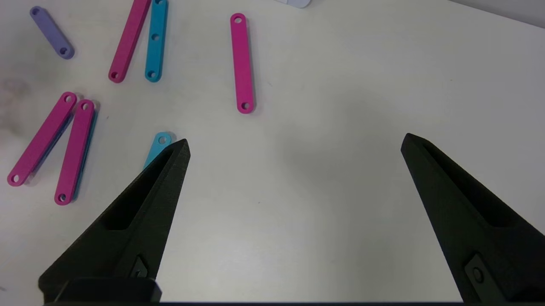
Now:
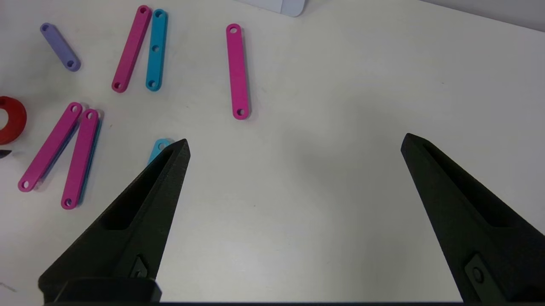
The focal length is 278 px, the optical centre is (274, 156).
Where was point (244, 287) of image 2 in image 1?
[247, 286]
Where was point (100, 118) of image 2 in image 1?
[96, 109]
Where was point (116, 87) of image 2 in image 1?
[113, 77]
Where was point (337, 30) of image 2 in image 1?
[345, 23]
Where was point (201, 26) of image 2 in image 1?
[203, 14]
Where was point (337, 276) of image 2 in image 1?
[342, 275]
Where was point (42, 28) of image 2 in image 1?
[32, 11]
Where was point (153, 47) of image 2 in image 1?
[153, 36]
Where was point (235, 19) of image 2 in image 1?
[239, 9]
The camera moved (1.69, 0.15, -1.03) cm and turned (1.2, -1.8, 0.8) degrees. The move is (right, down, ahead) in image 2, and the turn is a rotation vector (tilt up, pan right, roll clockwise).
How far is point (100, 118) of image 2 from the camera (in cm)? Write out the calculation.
In image 1: (96, 109)
Lens distortion: small
Without the rotation = (96, 109) rotated by (-1.2, 1.8, -0.8) degrees = (108, 118)
Shift in x = 108 − 100 = 8 px, too small to triangulate
Depth ≈ 36.8 cm
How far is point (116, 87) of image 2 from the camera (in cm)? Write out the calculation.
In image 1: (113, 77)
Lens distortion: small
Without the rotation = (113, 77) rotated by (-1.2, 1.8, -0.8) degrees = (124, 87)
Shift in x = 124 − 116 = 8 px, too small to triangulate
Depth ≈ 37.0 cm
